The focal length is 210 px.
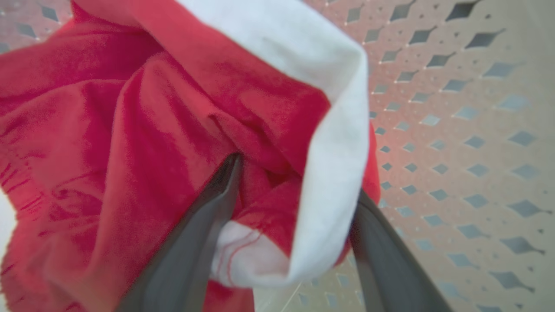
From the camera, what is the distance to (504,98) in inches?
2.96

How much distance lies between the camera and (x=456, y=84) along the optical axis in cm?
8.5

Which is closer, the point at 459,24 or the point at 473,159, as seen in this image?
the point at 459,24

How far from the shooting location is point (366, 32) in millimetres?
93

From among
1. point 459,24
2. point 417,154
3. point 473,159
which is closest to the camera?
point 459,24

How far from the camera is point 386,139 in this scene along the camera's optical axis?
0.411ft

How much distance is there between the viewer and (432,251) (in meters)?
0.103

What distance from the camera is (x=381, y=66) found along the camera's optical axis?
3.93 inches

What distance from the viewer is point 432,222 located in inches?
4.24

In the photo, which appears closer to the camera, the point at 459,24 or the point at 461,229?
the point at 459,24

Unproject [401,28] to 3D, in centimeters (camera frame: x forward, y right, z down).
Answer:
(8.3, 4.9, -4.8)

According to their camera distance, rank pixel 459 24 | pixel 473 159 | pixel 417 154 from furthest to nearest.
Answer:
pixel 417 154 > pixel 473 159 > pixel 459 24

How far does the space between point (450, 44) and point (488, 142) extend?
0.147ft

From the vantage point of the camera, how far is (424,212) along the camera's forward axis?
0.367 ft

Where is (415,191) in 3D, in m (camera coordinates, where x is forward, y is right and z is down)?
(0.117, 0.077, 0.023)

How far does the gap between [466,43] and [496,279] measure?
0.304 feet

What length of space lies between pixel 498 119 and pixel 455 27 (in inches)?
1.61

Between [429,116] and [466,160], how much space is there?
26mm

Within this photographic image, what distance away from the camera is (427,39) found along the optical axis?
8.0cm

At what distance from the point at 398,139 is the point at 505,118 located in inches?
1.83

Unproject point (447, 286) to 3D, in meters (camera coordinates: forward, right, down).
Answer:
(0.092, 0.077, 0.063)

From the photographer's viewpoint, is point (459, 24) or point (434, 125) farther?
point (434, 125)

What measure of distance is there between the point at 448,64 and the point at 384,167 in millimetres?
69
